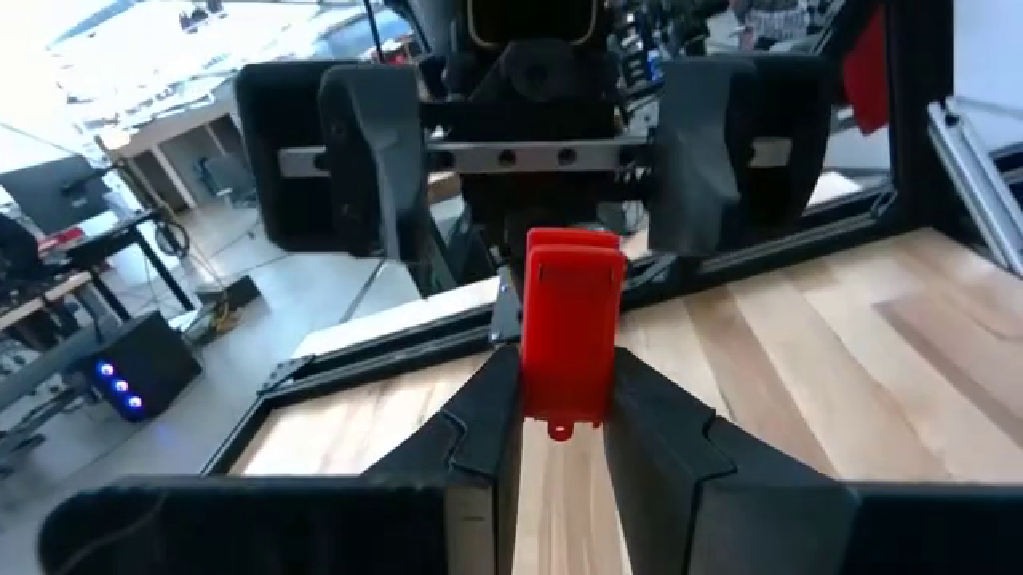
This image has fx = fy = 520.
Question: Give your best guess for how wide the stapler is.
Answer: 1.6 centimeters

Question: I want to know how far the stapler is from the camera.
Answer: 9.0 centimeters

